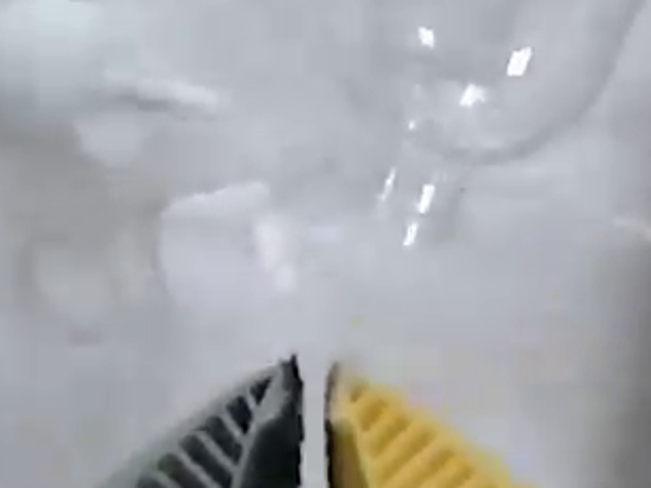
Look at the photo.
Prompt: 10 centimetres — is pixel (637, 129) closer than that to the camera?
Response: no

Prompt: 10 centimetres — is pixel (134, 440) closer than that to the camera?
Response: no

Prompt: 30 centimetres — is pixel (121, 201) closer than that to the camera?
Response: yes

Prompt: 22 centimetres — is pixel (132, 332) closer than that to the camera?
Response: yes

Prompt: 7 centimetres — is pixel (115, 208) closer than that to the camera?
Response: no

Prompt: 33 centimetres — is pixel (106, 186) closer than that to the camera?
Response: yes

